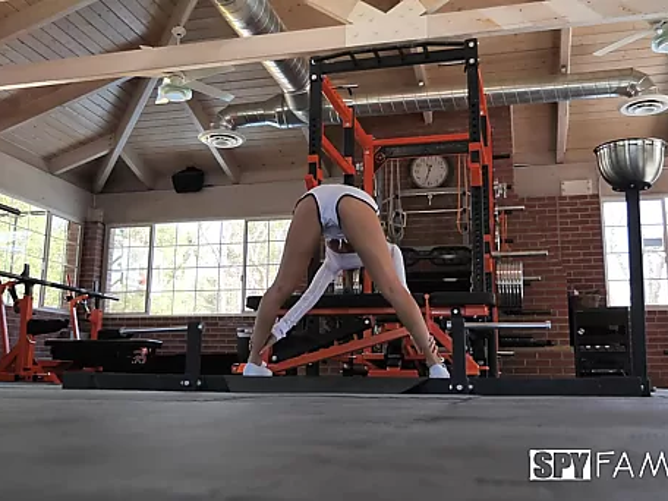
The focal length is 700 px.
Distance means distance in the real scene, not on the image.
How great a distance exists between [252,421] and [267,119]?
21.8ft

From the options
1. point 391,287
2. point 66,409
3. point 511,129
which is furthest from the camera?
point 511,129

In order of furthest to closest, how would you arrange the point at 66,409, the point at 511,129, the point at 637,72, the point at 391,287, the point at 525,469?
the point at 511,129 > the point at 637,72 > the point at 391,287 > the point at 66,409 > the point at 525,469

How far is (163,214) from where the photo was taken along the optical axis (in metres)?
9.44

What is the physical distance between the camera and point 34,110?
753 centimetres

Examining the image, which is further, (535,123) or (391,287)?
(535,123)

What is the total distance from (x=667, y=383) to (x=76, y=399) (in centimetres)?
706

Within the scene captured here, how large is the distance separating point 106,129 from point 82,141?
0.37 metres

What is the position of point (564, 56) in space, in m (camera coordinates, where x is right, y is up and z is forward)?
(2.21, 1.86, 6.68)

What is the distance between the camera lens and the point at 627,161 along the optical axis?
269 cm

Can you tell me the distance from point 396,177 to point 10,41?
4095mm

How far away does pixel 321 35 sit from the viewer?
5015 mm

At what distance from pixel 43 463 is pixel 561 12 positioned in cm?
478

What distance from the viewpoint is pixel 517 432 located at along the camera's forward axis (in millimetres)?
870

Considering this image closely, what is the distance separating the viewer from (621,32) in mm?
6817

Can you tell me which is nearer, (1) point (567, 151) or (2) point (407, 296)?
(2) point (407, 296)

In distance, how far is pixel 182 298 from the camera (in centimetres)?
911

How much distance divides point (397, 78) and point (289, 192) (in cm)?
219

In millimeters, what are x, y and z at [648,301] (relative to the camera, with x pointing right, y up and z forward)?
(3552, -571, 7861)

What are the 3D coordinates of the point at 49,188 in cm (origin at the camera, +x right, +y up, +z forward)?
(-354, 77, 881)

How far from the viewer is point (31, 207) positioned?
855cm

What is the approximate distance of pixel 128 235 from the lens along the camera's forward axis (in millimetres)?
9600

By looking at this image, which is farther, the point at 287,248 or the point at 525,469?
the point at 287,248
